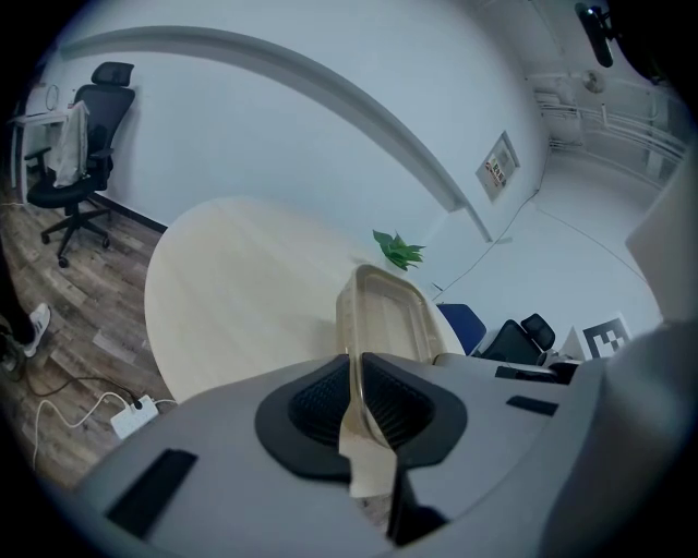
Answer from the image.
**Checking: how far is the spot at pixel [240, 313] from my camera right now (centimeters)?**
20.5 cm

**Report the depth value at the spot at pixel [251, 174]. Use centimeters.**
84.9 cm

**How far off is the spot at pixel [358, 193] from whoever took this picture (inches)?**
42.6 in

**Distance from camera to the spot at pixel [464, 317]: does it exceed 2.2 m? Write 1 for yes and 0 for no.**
0

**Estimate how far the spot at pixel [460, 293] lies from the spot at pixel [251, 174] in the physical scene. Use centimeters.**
207.0 cm

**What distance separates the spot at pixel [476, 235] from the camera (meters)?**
1.378 m

